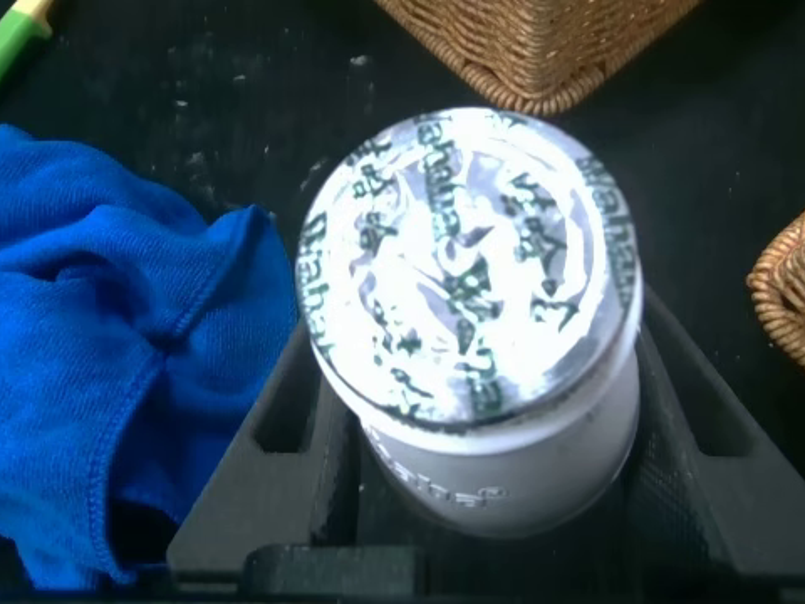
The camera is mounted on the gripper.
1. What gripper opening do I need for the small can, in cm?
4.0
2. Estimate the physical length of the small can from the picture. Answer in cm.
6.6
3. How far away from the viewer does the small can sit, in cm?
6.4
